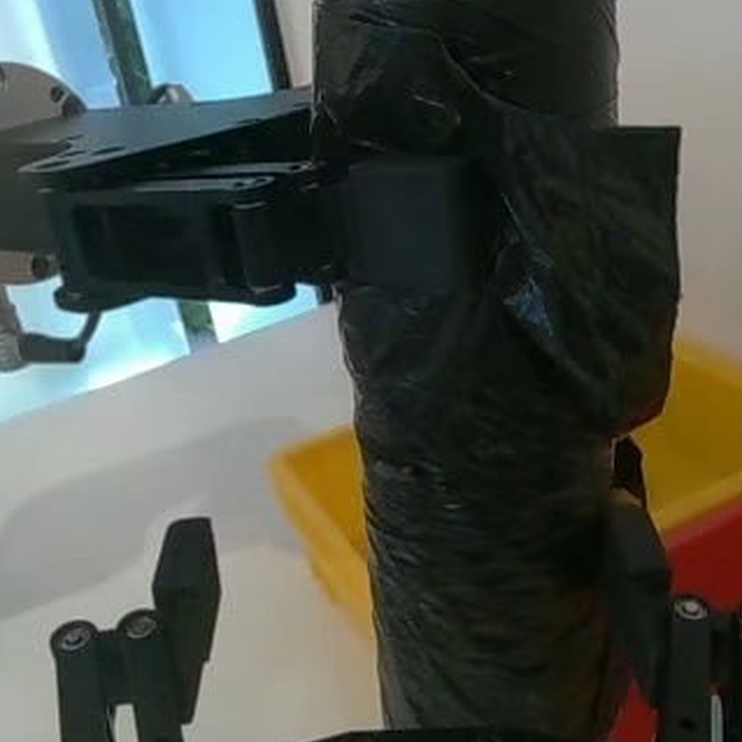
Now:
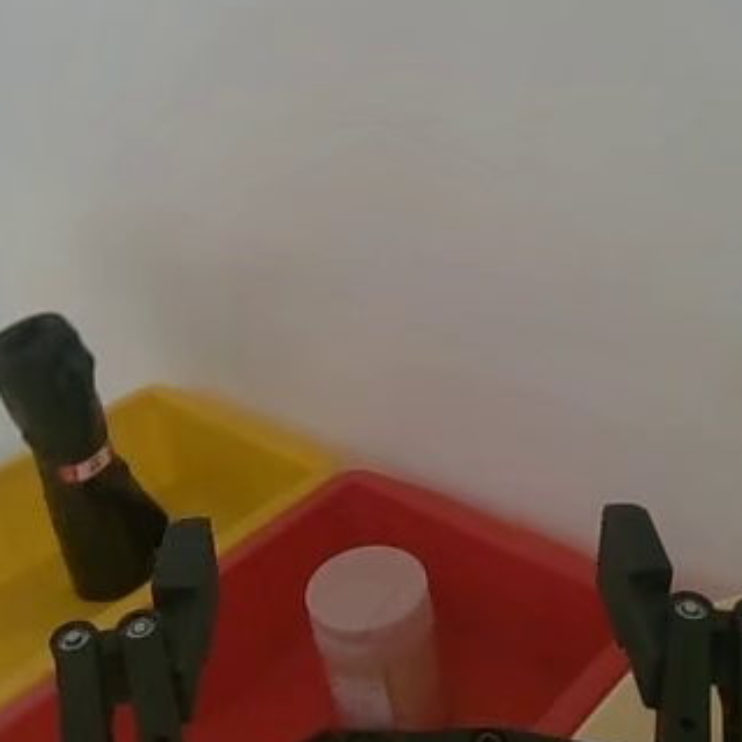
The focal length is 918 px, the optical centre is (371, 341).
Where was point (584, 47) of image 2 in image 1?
out of view
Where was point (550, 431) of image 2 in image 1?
out of view
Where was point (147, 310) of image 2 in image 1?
hidden
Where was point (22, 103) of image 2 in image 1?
hidden
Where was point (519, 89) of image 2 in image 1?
out of view
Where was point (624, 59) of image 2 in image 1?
out of view
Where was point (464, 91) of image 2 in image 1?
out of view
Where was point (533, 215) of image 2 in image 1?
out of view
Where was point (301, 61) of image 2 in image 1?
out of view
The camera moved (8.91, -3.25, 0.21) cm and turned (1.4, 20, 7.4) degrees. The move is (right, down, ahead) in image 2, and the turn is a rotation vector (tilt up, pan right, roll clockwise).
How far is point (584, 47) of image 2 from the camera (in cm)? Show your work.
Match in image 1: out of view, so can't triangulate
Depth by eye ≈ 30.7 cm
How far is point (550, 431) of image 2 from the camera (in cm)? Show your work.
Match in image 1: out of view, so can't triangulate
Depth by eye ≈ 39.6 cm
